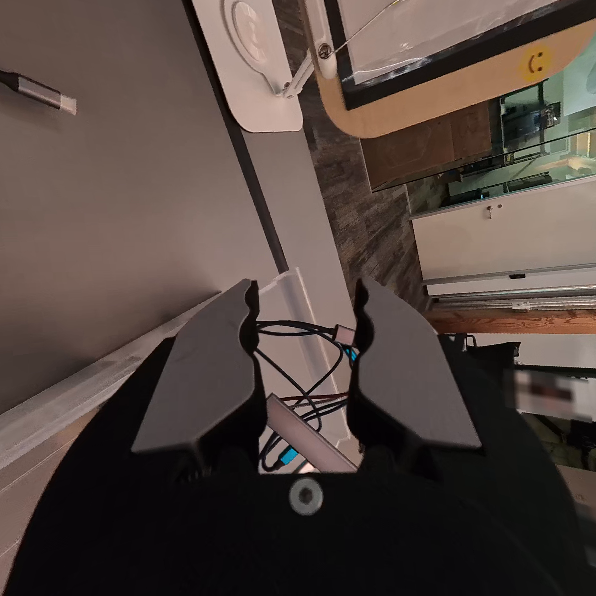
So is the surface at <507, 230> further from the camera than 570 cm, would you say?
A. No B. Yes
A
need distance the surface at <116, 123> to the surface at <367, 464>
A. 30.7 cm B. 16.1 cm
A
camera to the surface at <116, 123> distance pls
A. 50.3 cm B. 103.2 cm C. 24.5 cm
C
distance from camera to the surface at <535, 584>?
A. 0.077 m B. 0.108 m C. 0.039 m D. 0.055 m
C
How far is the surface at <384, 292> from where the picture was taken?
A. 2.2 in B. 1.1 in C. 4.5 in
C
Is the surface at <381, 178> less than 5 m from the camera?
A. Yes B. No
A
